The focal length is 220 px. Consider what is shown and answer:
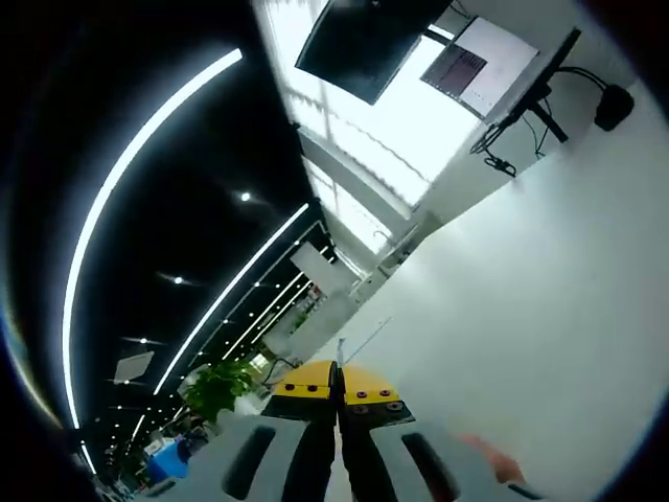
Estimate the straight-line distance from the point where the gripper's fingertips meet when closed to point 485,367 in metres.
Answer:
0.102

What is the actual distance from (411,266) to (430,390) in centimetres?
64.9

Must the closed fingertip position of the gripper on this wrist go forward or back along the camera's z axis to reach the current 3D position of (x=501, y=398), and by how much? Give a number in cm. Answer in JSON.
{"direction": "back", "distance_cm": 3.2}

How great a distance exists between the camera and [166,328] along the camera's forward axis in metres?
2.949

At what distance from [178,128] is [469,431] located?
8.751 ft

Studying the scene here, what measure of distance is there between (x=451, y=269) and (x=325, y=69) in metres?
0.671

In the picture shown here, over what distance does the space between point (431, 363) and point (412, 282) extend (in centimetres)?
38.8

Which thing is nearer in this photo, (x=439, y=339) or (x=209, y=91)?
(x=439, y=339)

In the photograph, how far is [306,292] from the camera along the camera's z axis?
5716 mm

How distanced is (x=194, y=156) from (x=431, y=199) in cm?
250.1

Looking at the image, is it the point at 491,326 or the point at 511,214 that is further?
the point at 511,214

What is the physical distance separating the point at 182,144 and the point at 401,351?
263.4 centimetres

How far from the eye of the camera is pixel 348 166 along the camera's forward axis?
7.298ft

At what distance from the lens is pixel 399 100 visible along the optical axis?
1.083 metres

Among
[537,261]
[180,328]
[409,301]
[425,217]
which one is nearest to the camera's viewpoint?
[537,261]

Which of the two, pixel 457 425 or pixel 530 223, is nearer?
pixel 457 425

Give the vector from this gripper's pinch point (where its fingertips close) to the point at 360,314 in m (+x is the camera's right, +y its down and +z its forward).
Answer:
(0.043, 0.176, 0.780)

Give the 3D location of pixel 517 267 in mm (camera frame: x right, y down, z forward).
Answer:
(188, 9, 191)

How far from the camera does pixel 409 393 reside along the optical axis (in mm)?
190

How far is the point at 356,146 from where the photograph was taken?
1916 mm

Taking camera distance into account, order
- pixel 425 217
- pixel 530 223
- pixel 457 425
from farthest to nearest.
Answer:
pixel 425 217
pixel 530 223
pixel 457 425

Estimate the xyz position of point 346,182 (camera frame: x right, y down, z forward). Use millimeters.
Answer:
(-7, -934, 2615)

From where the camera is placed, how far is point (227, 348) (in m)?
5.050

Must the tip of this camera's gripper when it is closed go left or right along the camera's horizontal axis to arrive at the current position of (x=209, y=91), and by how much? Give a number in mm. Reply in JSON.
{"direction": "left", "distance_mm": 1405}

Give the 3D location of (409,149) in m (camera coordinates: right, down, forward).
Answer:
(0.448, -0.791, 1.421)

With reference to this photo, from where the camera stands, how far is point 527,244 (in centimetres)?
19.9

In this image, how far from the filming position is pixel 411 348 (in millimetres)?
277
